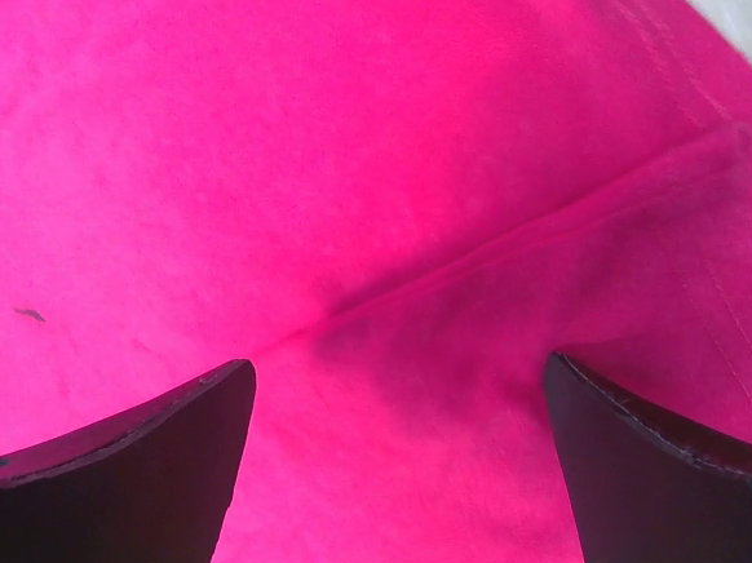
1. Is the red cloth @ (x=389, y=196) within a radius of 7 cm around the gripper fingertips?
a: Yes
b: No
a: Yes
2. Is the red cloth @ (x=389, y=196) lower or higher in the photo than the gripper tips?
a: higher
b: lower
a: higher
